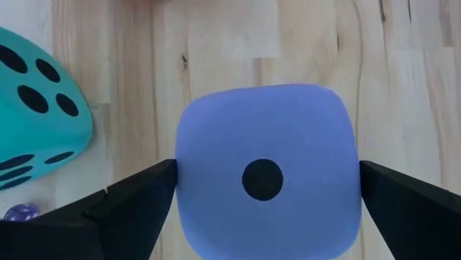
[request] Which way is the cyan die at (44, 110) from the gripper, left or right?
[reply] Left
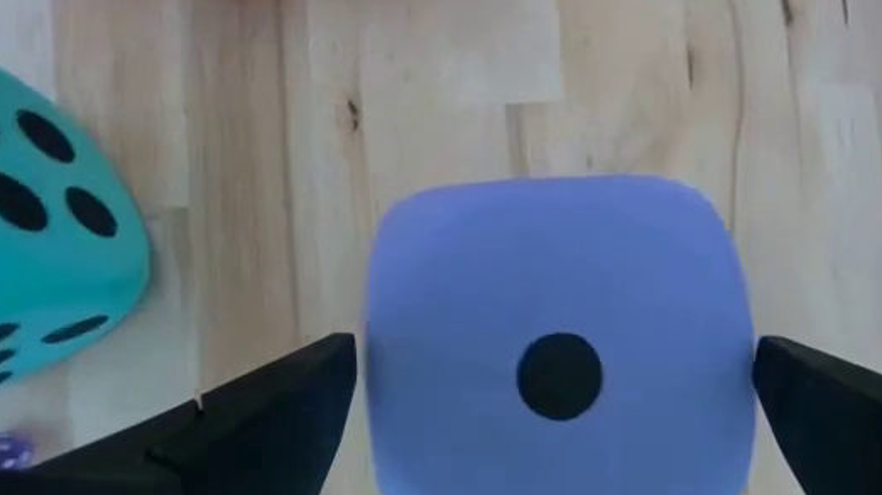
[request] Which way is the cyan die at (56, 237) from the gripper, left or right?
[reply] Left
